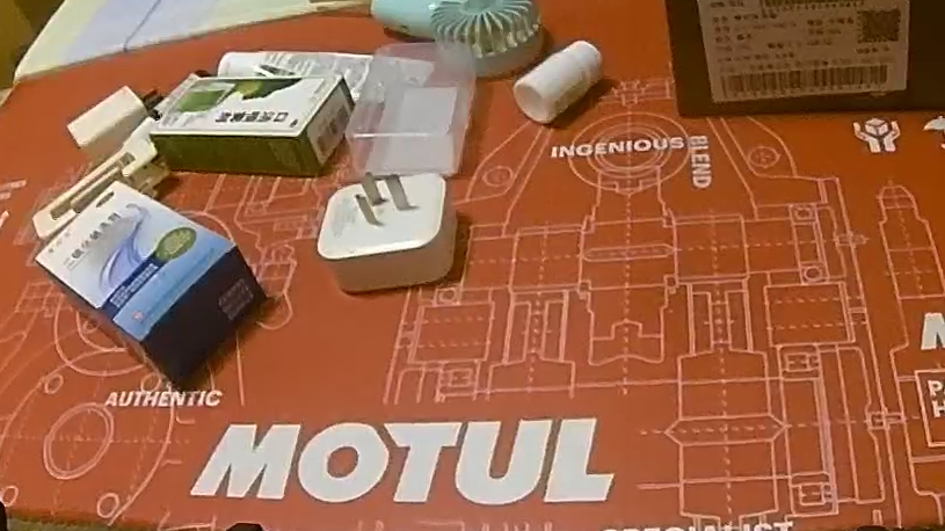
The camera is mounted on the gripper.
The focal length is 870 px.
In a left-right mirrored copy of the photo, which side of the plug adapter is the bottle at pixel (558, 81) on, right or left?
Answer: left
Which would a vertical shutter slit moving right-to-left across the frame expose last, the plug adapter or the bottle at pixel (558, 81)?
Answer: the plug adapter
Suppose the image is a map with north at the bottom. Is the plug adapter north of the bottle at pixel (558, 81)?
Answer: yes
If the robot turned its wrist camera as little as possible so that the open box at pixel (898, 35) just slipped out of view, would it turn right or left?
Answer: left
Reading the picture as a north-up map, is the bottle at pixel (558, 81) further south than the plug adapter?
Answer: no
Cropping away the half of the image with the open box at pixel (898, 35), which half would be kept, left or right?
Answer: left
